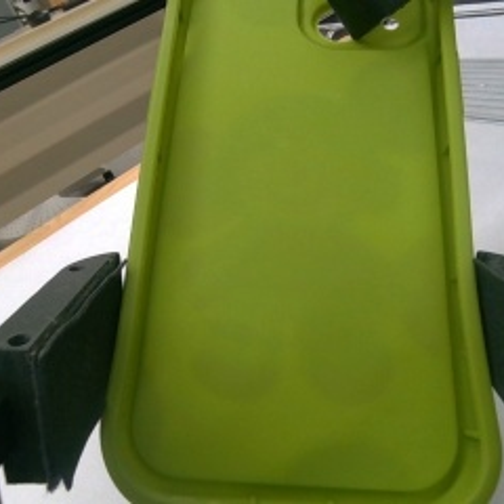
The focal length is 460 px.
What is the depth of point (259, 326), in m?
0.093
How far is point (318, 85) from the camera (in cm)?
11.0
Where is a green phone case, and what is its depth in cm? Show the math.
Position in the image: (301, 393)
Edge pixels: (131, 250), (471, 250)
Size in the image = 471 - 131 = 340 px
True size ≈ 6.9 cm
Distance from the camera = focal length · true size / size in the image = 460 · 6.9 / 340 = 9.3 cm
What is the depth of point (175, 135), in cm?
10.7
